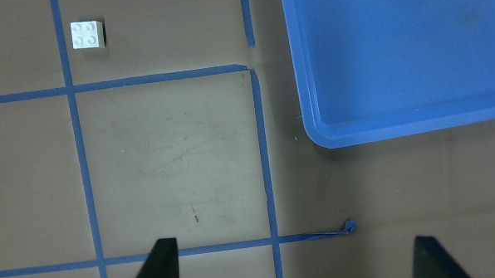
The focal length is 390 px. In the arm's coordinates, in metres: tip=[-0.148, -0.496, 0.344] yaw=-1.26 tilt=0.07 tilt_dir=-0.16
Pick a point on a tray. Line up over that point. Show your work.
Tray: at (407, 2)
Going straight down, the gripper lands at: (271, 132)
Offset right in the picture ≈ 0.179 m
Offset up in the picture ≈ 0.167 m
Picture right, in the arm's axes = (cos(yaw), sin(yaw)) = (cos(-1.26), sin(-1.26)) = (0.306, -0.952)
Picture up, in the arm's axes = (-sin(yaw), cos(yaw)) = (0.952, 0.306)
Move = offset right * picture right + offset up * picture up = 0.179 * (0.306, -0.952) + 0.167 * (0.952, 0.306) = (0.214, -0.119) m
Target = tip + move = (-0.148, -0.496) + (0.214, -0.119) = (0.066, -0.615) m
Length of the move = sqrt(0.214^2 + (-0.119)^2) = 0.245 m
Already lined up (within 0.02 m)? 0.245 >= 0.02, so no
